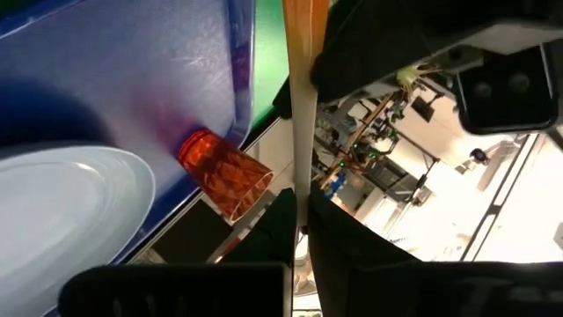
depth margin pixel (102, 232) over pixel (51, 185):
94mm
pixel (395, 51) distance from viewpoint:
83mm
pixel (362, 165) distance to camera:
4059mm
